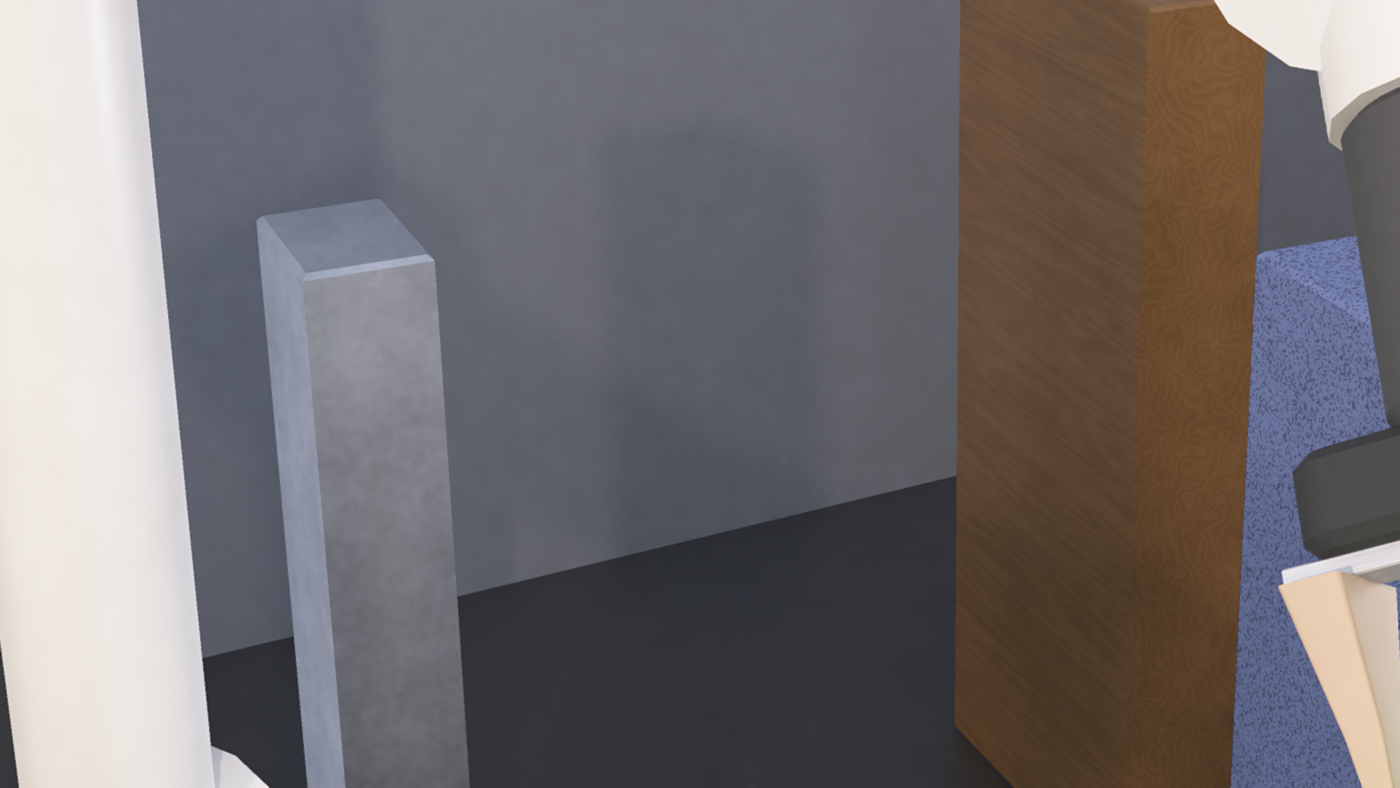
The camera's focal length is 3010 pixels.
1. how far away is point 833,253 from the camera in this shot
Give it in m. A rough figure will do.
About 3.8 metres from the camera.
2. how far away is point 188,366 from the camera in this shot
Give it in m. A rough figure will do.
About 3.5 metres from the camera.
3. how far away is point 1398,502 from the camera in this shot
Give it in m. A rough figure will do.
About 0.7 metres from the camera.
